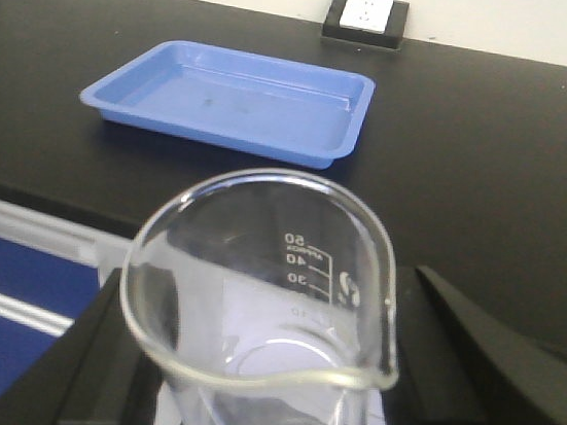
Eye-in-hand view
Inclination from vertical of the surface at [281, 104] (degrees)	90 degrees
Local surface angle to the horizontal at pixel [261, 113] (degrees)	1 degree
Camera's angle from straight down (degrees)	54 degrees
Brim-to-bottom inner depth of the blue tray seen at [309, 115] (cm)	2.9 centimeters
